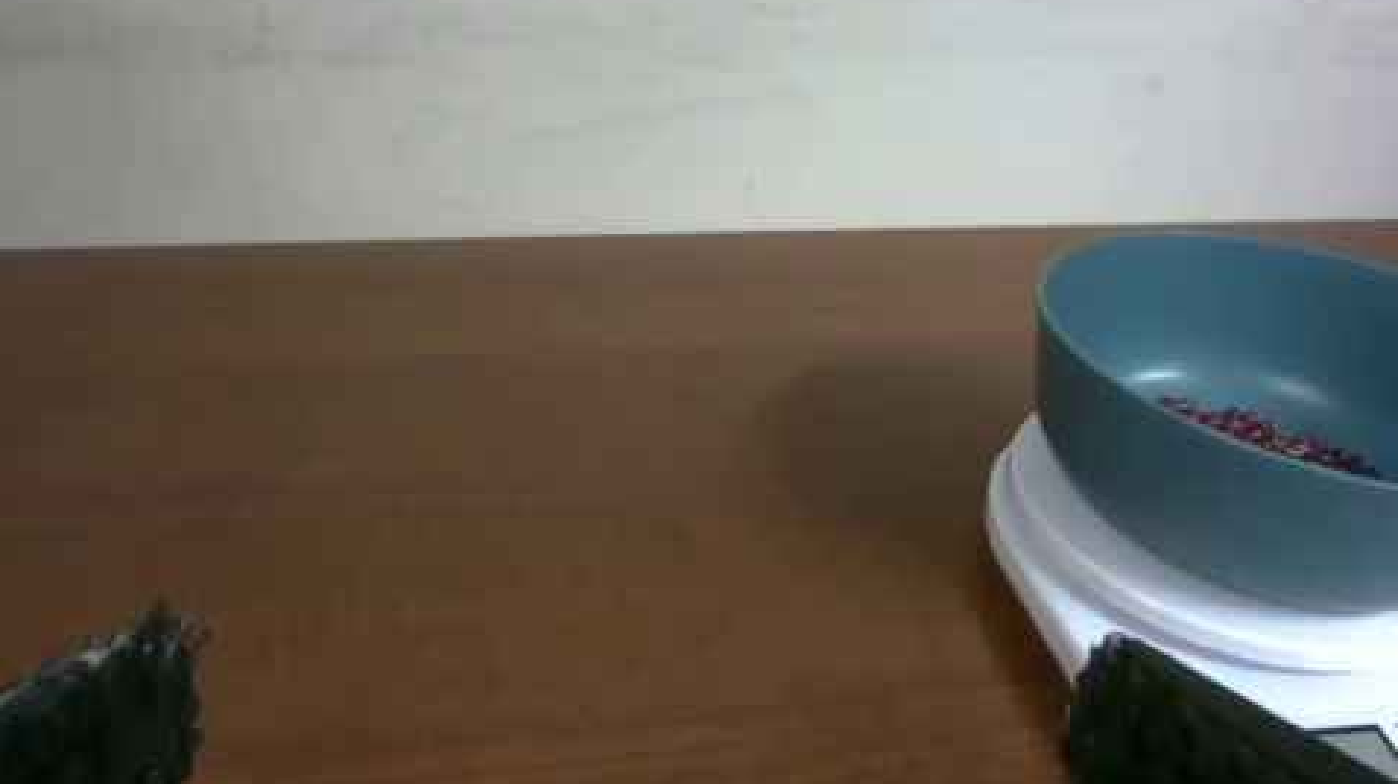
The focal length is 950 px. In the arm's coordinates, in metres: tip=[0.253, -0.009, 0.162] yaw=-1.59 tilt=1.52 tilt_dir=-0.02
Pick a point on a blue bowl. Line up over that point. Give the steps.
Blue bowl: at (1282, 329)
Going straight down, the gripper lands: below the image
Error right in the image ≈ 0.253 m
Error up in the image ≈ 0.267 m
Image right, in the arm's axes = (cos(yaw), sin(yaw)) = (cos(-1.59), sin(-1.59)) = (-0.019, -1.000)
Image up, in the arm's axes = (-sin(yaw), cos(yaw)) = (1.000, -0.019)
Move = error right × image right + error up × image up = 0.253 × (-0.019, -1.000) + 0.267 × (1.000, -0.019) = (0.262, -0.258) m
Target = tip + move = (0.253, -0.009) + (0.262, -0.258) = (0.515, -0.267) m
Distance to move = √(0.262² + (-0.258)²) = 0.368 m
Already lined up (within 0.02 m)? 0.368 ≥ 0.02, so no
